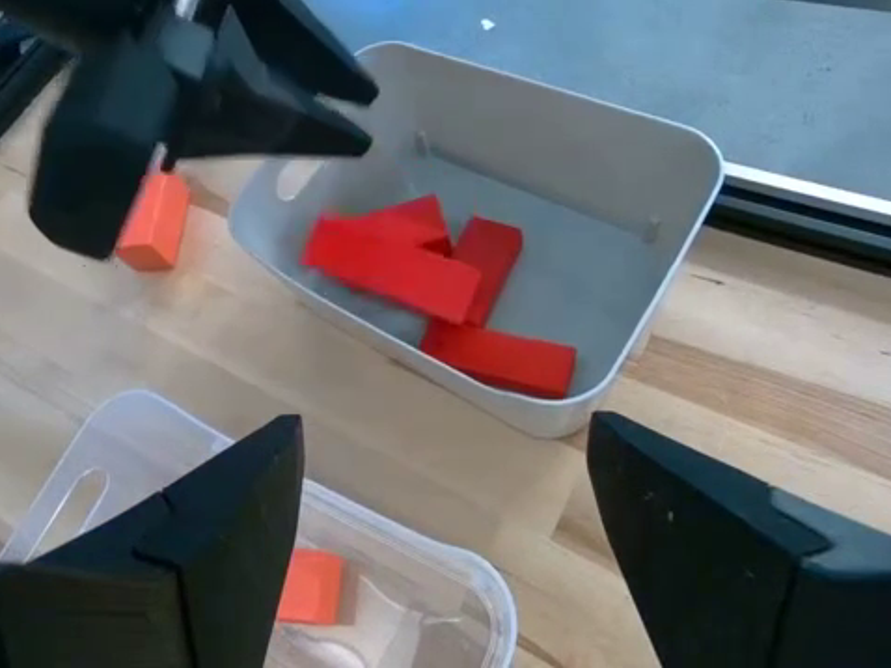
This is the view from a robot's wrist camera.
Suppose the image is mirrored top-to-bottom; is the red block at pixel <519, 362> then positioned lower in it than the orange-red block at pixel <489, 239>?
no

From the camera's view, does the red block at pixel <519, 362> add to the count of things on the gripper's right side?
yes

